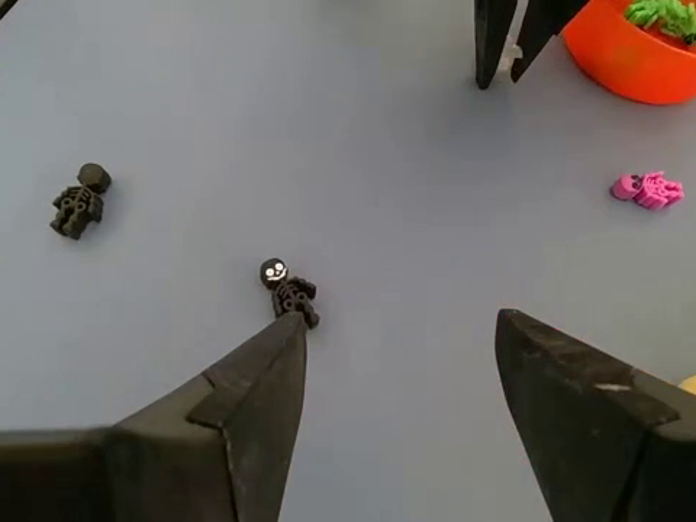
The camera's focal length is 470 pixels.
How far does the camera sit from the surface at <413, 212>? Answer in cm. about 23.5 centimetres
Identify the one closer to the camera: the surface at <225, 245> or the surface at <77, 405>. the surface at <77, 405>
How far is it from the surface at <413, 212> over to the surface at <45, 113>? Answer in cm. about 19.0 centimetres
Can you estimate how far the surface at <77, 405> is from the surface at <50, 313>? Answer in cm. about 4.1 centimetres
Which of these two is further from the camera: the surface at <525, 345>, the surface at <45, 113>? the surface at <45, 113>
